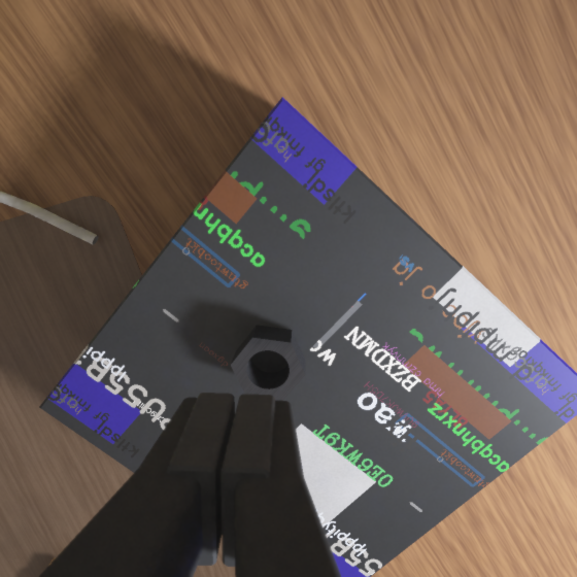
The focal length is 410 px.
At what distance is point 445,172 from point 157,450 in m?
0.13

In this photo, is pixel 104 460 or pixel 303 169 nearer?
pixel 303 169

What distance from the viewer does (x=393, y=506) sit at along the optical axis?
0.14 meters

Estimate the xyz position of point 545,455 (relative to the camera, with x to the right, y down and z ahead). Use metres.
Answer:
(0.112, 0.073, 0.176)

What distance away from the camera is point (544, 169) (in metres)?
0.14

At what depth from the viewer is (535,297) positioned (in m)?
0.16

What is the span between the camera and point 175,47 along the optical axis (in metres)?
0.14

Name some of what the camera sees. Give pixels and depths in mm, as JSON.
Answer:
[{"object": "box", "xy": [363, 328], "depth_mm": 125}]

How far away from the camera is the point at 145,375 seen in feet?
0.43

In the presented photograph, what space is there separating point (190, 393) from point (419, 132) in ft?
0.39

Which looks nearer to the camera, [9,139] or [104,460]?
[9,139]

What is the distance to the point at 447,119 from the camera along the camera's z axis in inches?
5.50

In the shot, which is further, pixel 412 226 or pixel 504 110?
pixel 504 110

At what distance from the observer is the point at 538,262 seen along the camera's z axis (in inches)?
6.01

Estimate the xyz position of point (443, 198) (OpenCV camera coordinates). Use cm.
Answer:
(5.6, -3.3, 14.7)

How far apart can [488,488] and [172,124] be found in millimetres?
202

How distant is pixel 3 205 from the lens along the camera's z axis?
0.15 meters

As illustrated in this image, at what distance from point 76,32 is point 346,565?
8.35 inches
